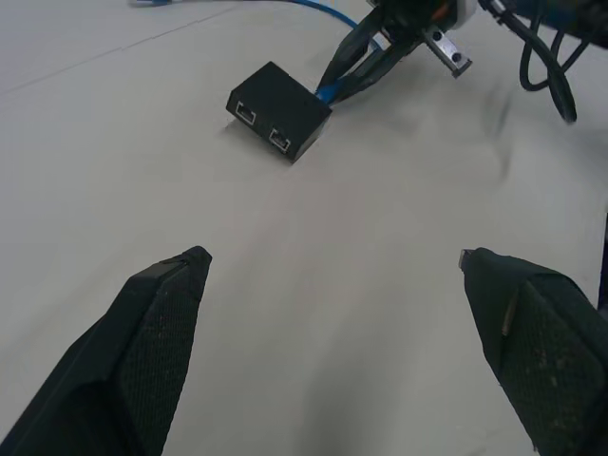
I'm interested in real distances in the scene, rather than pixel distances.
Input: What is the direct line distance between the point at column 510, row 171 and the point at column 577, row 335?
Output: Roughly 27.3 centimeters
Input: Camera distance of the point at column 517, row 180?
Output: Roughly 29.1 centimeters
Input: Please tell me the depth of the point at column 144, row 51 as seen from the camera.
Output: Roughly 30.8 centimeters
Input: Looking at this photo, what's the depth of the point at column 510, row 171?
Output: Roughly 29.6 centimeters
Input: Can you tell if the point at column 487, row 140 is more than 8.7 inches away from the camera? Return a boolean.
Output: True
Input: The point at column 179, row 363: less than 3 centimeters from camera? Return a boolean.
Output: False
